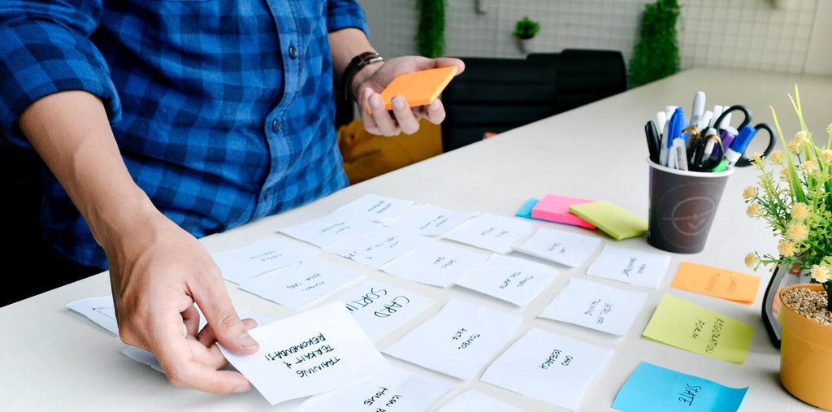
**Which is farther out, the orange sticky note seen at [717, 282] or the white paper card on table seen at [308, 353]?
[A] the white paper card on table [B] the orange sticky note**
[B]

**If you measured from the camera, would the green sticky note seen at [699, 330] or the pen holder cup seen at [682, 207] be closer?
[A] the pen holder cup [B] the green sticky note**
[B]

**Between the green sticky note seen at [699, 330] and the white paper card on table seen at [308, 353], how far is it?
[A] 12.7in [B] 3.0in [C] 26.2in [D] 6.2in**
[A]

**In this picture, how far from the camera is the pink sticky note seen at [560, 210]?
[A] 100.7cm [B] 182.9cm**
[A]

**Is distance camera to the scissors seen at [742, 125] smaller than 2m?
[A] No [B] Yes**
[B]

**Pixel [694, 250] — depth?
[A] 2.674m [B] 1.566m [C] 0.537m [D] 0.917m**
[D]

